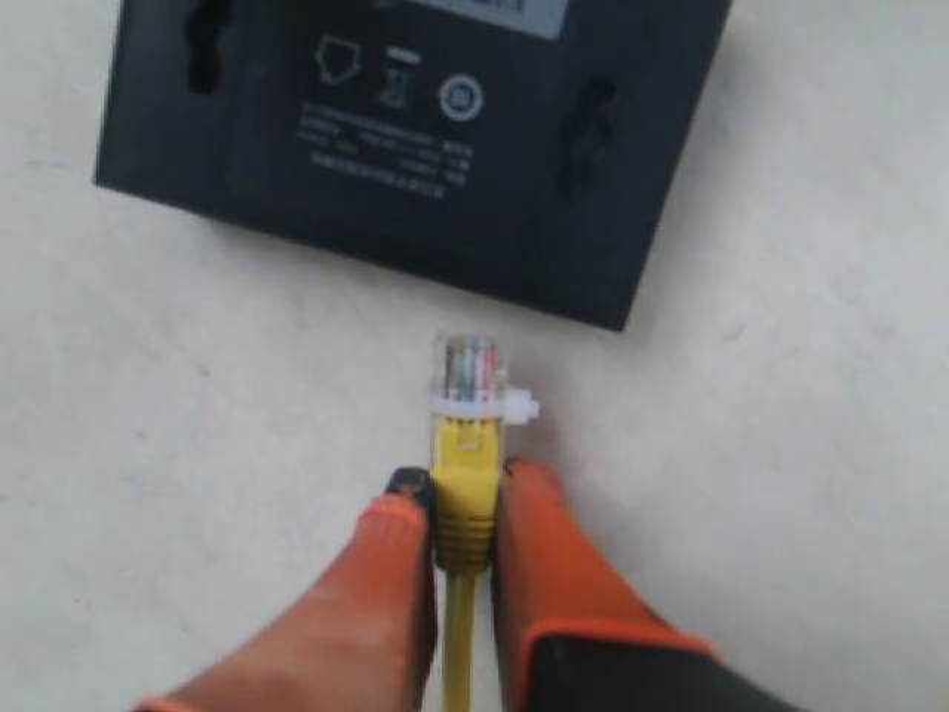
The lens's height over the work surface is 0.13 metres.
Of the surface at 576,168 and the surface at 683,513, the surface at 683,513 is lower.
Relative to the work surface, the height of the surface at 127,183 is 0.02 metres.
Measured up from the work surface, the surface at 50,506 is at 0.00 metres.
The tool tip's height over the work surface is 0.02 metres.
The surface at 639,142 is 0.02 metres above the work surface.
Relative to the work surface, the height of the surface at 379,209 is 0.02 metres.
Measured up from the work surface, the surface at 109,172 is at 0.02 metres.
